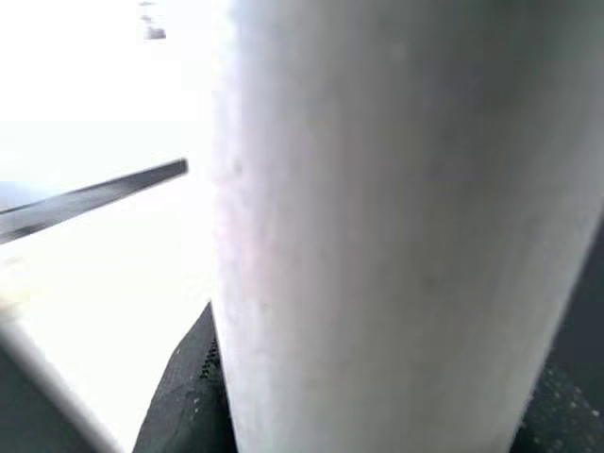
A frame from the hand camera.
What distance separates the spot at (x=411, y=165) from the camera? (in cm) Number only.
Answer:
4.2
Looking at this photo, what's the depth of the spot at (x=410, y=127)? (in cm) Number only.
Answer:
4.1
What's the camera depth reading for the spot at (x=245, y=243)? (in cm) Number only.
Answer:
5.1
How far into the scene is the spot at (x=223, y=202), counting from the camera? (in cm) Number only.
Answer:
5.1
